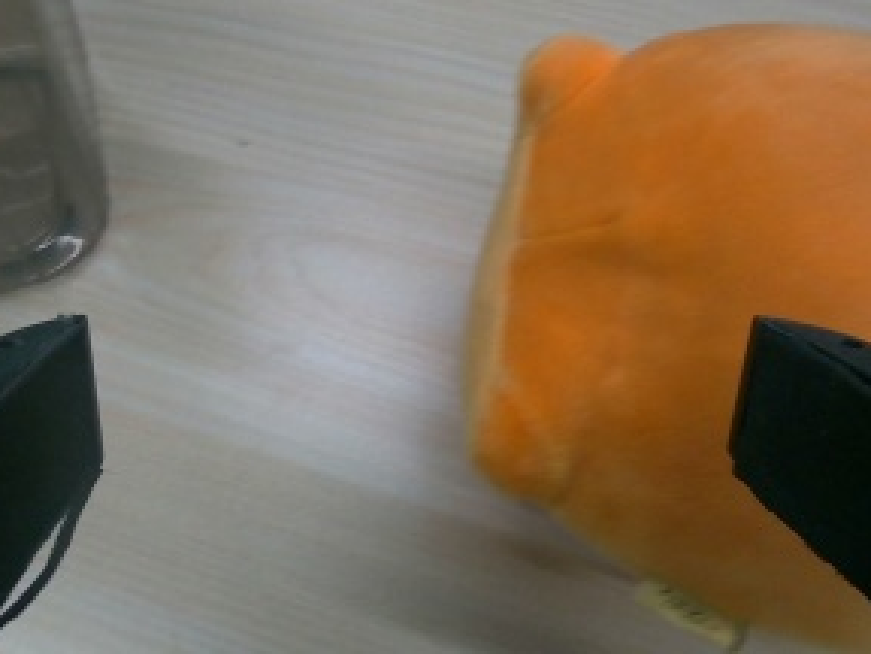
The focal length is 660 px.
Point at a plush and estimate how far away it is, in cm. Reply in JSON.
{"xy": [754, 161], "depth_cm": 11.5}
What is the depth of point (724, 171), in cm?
11.7
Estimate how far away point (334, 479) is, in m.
0.18
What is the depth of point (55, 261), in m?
0.22
